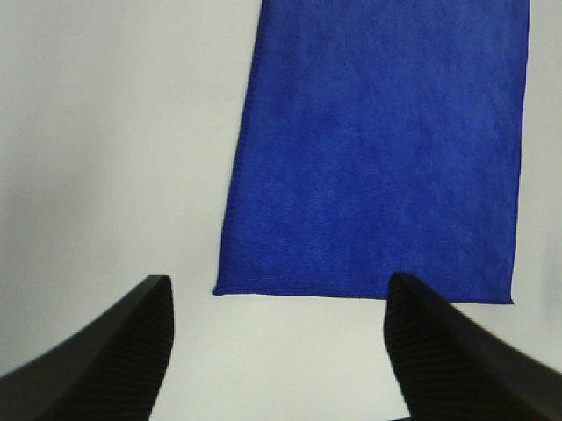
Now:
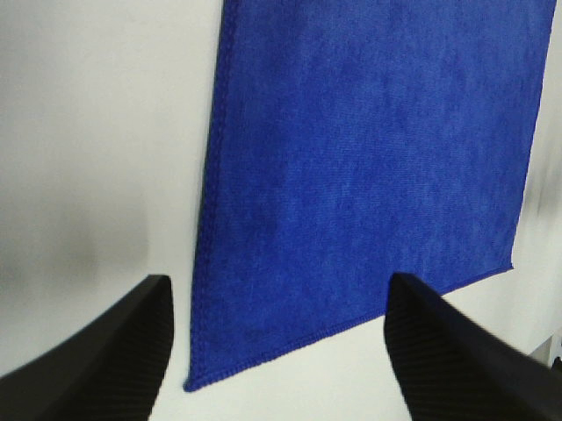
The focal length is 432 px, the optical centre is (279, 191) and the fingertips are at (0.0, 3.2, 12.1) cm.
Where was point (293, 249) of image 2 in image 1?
[290, 224]
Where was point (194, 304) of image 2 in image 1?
[222, 239]
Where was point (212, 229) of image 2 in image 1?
[236, 195]
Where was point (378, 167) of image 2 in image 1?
[356, 184]
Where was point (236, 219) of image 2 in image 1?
[251, 194]
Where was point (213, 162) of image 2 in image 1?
[239, 158]
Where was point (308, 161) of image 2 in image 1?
[301, 170]
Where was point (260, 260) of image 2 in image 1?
[266, 225]
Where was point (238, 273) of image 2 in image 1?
[251, 228]
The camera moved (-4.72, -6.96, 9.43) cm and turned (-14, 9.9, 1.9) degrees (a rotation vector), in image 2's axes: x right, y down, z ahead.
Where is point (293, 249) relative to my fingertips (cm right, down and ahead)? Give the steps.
In image 1: (290, 224)
Lens distortion: small
With the camera's turn undone = (290, 224) rotated by (14, -9.9, -1.9) degrees = (214, 118)
Shift in y = 118 − 249 = -131 px
Pixels from centre = 118 − 191 = -73 px
Depth = (focal length × move down − pixels from centre × move ahead) / shift = (432 × (-6.96) − (-73) × 9.43) / (-131) = (-3006.72 − (-688.39)) / (-131) = -2318.33 / (-131) = 17.7 cm
Right of the camera = (x − centre x) × depth / focal length = (293 − 279) × 17.7 / 432 = 0.6 cm
Down from the camera = (y − centre y) × depth / focal length = (249 − 191) × 17.7 / 432 = 2.4 cm
From the fingertips = (right, down, depth) − fingertips = (0.6, 2.4, 17.7) − (0.0, 3.2, 12.1) = (0.6, -0.8, 5.6) cm
Would closing now pinch that exact spot? no
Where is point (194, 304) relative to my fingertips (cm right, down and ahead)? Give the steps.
In image 1: (222, 239)
Lens distortion: small
With the camera's turn undone = (222, 239) rotated by (14, -9.9, -1.9) degrees = (143, 136)
Shift in y = 136 − 304 = -168 px
Pixels from centre = 136 − 191 = -55 px
Depth = (focal length × move down − pixels from centre × move ahead) / shift = (432 × (-6.96) − (-55) × 9.43) / (-168) = (-3006.72 − (-518.65)) / (-168) = -2488.07 / (-168) = 14.8 cm
Right of the camera = (x − centre x) × depth / focal length = (194 − 279) × 14.8 / 432 = -2.9 cm
Down from the camera = (y − centre y) × depth / focal length = (304 − 191) × 14.8 / 432 = 3.9 cm
From the fingertips = (right, down, depth) − fingertips = (-2.9, 3.9, 14.8) − (0.0, 3.2, 12.1) = (-2.9, 0.7, 2.7) cm
Would closing now pinch that exact spot? no
